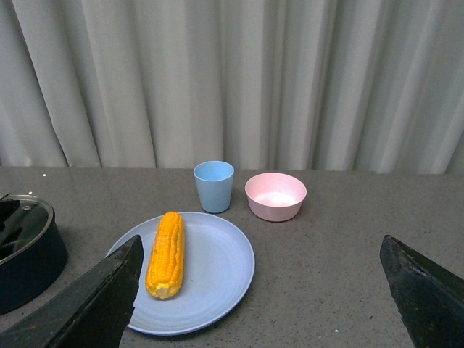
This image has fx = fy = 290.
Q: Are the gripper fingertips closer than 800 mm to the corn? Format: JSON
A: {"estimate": true}
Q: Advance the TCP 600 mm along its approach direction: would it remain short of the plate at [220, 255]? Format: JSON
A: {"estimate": false}
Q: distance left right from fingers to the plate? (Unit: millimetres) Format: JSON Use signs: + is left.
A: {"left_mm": 29}
